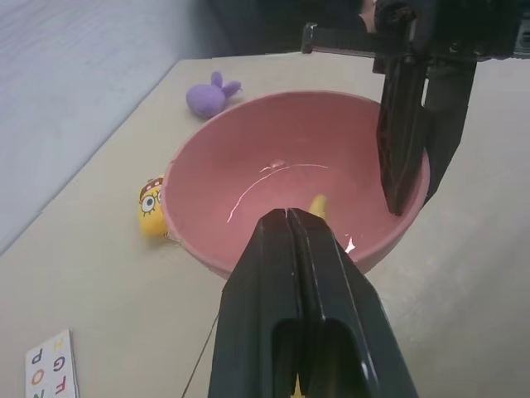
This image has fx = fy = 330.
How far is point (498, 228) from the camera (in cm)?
29.7
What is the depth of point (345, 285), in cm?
6.3
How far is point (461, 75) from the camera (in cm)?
13.2
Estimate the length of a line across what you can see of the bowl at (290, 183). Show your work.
Real span ≈ 12.7 cm
Endpoints: (163, 187), (428, 179)
Span in the image = √((428 − 163)² + (187 − 179)²) = 265 px
